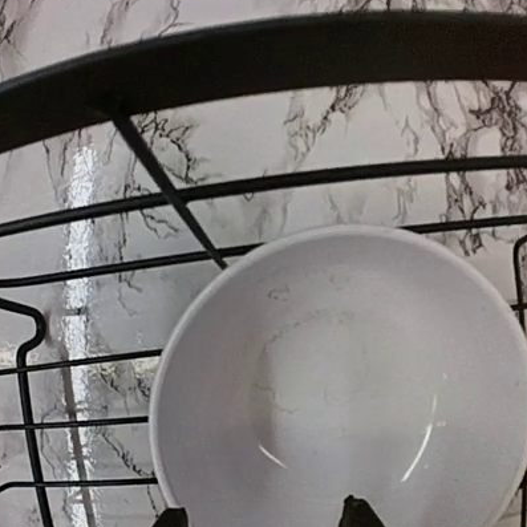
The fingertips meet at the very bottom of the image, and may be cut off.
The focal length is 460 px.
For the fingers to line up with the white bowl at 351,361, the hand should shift 3 centimetres to the right.
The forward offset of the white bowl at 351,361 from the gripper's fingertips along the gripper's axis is 7 centimetres.
